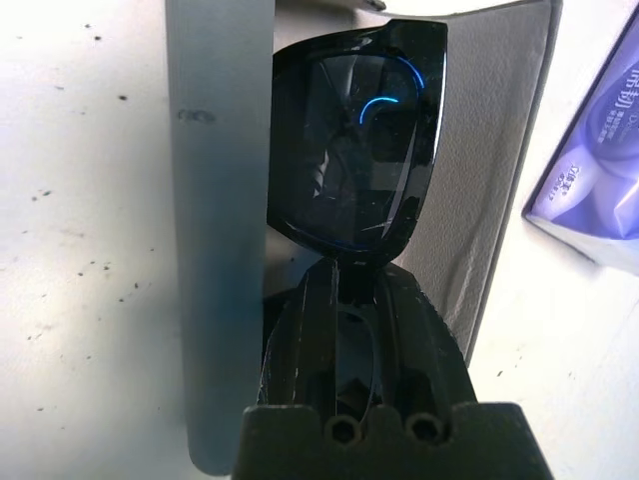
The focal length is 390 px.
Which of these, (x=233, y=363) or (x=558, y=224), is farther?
(x=558, y=224)

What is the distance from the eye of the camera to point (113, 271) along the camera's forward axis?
0.114 m

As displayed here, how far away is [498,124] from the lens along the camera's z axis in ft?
0.345

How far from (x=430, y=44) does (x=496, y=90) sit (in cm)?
2.4

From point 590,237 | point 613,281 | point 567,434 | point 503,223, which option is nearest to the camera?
point 503,223

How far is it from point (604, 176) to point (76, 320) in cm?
21.1

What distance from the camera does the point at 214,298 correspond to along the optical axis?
0.106m

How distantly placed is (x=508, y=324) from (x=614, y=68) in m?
0.144

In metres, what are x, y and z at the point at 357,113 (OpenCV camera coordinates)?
(0.011, -0.033, 0.103)

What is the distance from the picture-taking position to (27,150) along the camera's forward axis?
94mm

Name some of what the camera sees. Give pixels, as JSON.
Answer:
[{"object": "grey glasses case", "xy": [215, 201]}]

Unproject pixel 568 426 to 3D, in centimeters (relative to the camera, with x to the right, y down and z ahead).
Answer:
(23.1, 17.1, 35.4)

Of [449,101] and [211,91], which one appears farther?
[449,101]

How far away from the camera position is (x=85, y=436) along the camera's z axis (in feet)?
0.422

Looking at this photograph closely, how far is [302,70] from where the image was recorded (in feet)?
0.333

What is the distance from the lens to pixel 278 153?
108 millimetres

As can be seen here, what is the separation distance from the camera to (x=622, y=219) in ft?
0.534
